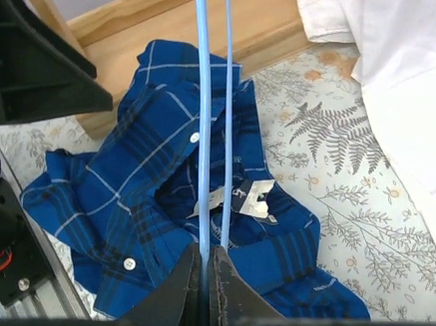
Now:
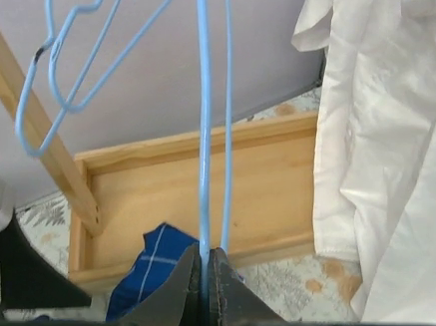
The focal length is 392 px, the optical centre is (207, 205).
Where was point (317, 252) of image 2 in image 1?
[309, 38]
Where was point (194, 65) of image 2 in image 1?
out of view
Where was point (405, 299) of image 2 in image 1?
[399, 26]
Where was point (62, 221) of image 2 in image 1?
hidden
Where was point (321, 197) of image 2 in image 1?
out of view
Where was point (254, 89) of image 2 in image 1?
out of view
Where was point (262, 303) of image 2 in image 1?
on the gripper
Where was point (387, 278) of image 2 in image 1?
[375, 1]
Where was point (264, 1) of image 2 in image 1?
out of view
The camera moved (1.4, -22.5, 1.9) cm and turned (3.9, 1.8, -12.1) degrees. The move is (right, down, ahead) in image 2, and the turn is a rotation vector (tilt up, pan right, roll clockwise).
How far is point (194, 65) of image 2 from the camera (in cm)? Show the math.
In image 1: out of view, so can't triangulate
Estimated depth ≈ 66.3 cm
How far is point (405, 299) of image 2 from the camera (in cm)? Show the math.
In image 1: (399, 26)
Lens distortion: small
With the camera's turn undone = (399, 26) rotated by (-3.9, -1.8, 12.1) degrees = (409, 100)
Parallax in y = 100 − 299 = -199 px
Pixels from centre = 100 − 205 = -105 px
Depth = (focal length × move down − pixels from centre × move ahead) / parallax = (392 × (-22.5) − (-105) × 1.9) / (-199) = (-8820 − (-199.5)) / (-199) = -8620.5 / (-199) = 43.3 cm
